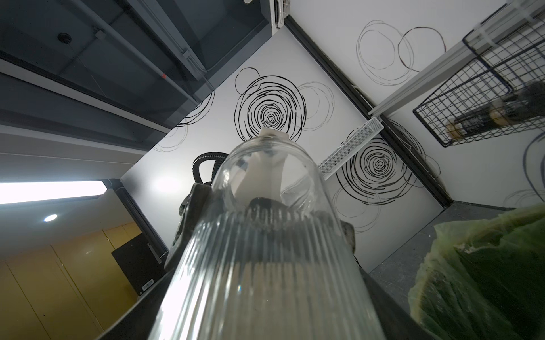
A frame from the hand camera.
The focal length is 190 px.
distance camera to point <487, 175>: 553 millimetres
distance camera to point <479, 267>: 206 millimetres
distance camera to point <491, 171>: 535 millimetres
distance camera to point <274, 56>: 842 millimetres
distance camera to point <167, 182>: 864 millimetres
